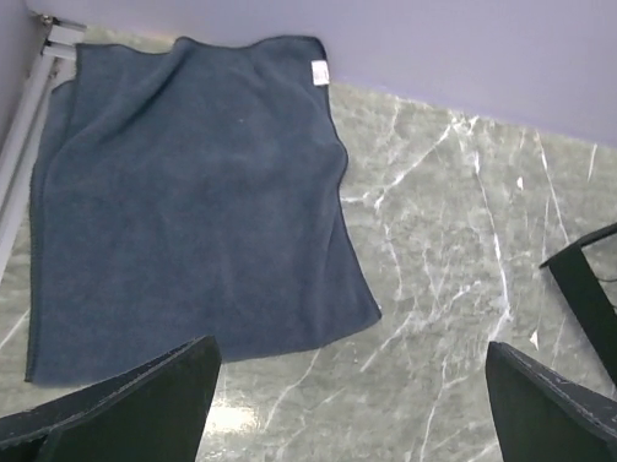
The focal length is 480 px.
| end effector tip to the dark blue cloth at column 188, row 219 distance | 14in. |
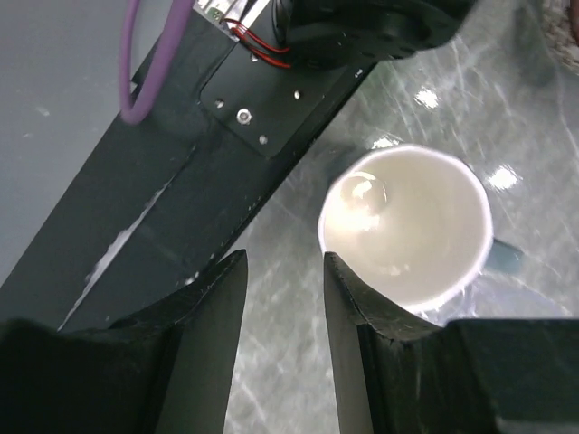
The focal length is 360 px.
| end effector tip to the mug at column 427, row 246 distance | 4in. |
